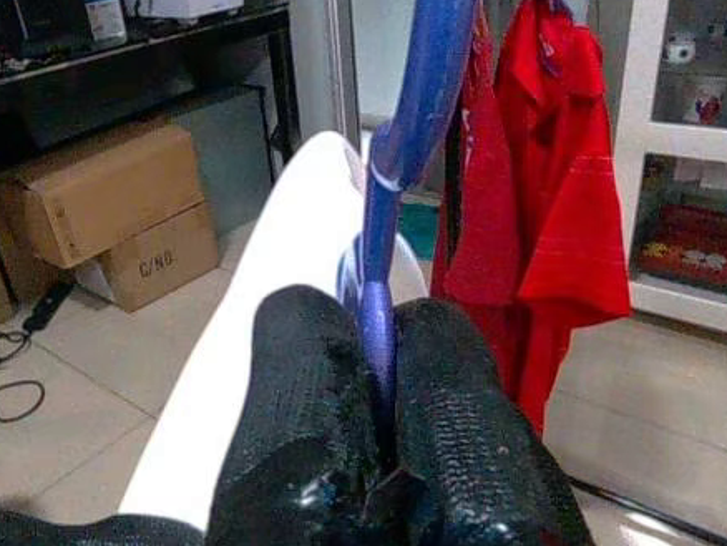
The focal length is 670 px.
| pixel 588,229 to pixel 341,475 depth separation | 67.8 centimeters |
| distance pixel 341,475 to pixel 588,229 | 72.4 centimeters |
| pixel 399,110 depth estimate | 7.1 centimeters |
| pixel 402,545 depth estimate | 6.4 centimeters |
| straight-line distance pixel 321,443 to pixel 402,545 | 1.3 centimeters |
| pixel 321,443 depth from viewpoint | 6.3 centimeters |
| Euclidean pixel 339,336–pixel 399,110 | 2.7 centimeters |
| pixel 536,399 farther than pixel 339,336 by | 84.0 centimeters |
